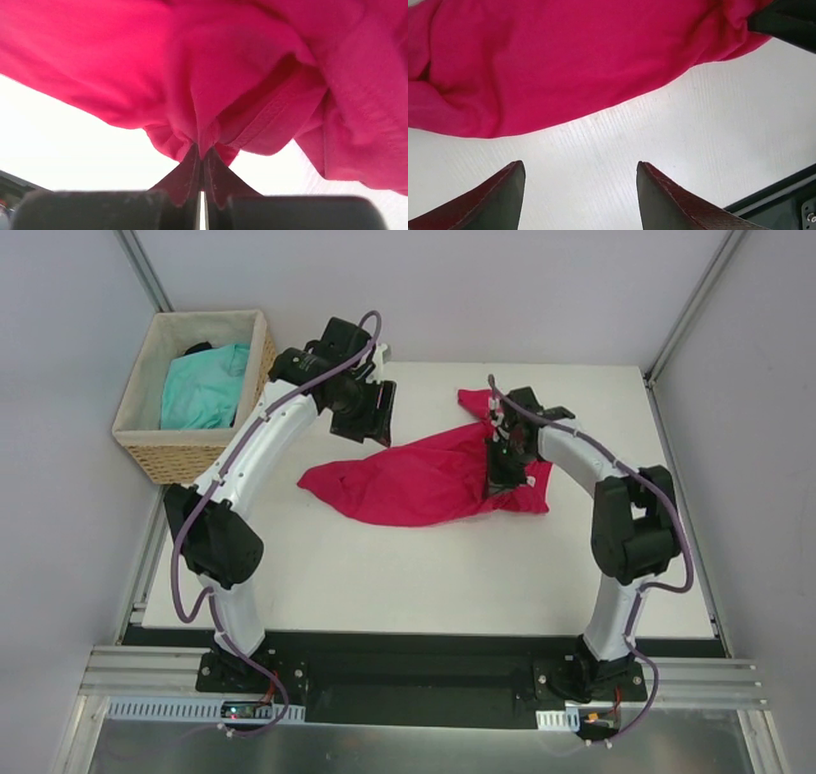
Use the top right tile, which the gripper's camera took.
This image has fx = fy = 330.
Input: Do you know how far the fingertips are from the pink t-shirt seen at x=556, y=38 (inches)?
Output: Approx. 8.1 in.
